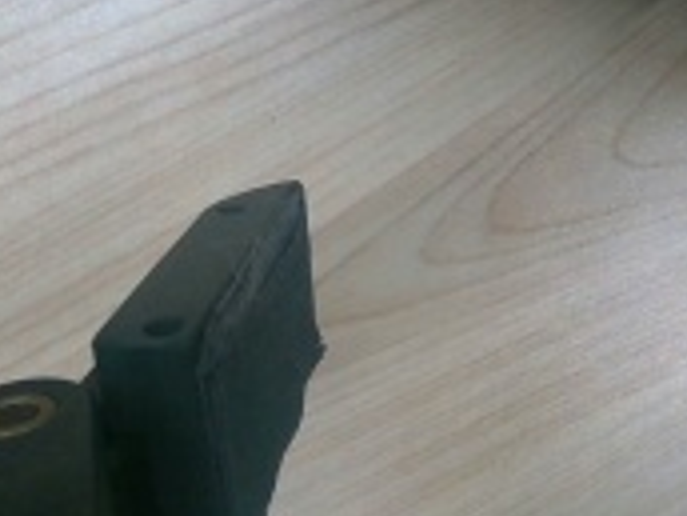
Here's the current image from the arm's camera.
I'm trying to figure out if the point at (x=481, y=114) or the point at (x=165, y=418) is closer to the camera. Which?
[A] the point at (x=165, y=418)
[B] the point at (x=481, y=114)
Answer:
[A]
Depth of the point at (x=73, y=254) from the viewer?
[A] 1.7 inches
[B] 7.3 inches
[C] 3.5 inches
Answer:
[B]
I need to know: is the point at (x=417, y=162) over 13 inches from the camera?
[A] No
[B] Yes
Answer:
[A]
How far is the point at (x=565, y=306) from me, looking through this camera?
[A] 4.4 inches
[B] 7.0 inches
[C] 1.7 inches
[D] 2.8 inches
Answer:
[B]
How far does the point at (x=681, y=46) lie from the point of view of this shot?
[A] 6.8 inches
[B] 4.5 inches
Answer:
[A]
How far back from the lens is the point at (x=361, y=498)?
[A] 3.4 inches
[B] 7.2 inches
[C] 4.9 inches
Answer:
[B]
